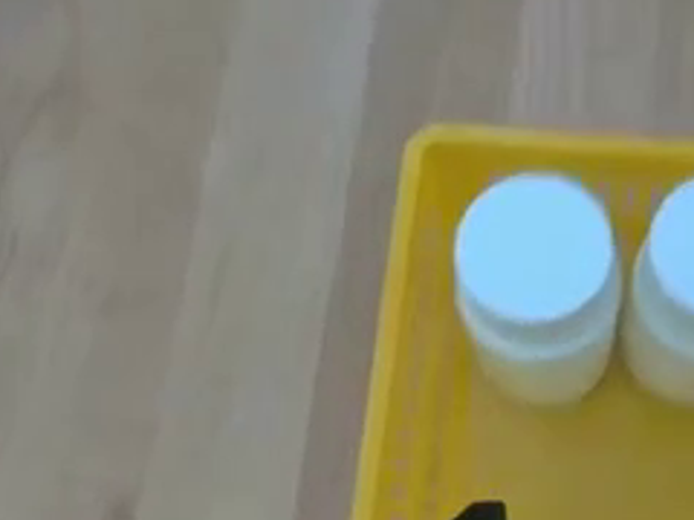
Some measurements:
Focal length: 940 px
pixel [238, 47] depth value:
33 cm
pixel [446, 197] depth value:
24 cm
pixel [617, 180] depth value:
23 cm
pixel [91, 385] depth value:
30 cm
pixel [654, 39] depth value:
30 cm
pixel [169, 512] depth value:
28 cm
